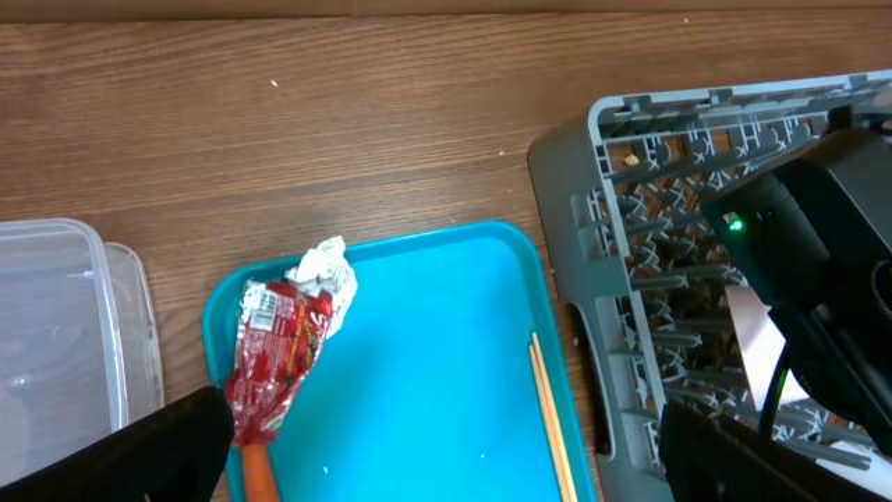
1. How much should the claw move across and up or down to aim at the teal tray seen at column 413, row 426 in millimeters? Roughly is fine. Number only. Use signs: + is left and up.
[+31, -246]
2. How big is the gap between the gripper tips and the red snack wrapper seen at column 286, row 318 in millimeters? Roughly is fine. Number only.
293
3. How much further along its pointing direction must the tool tip go to reach the level of the teal tray seen at column 413, row 426 in millimeters? Roughly is fine. Number only.
225
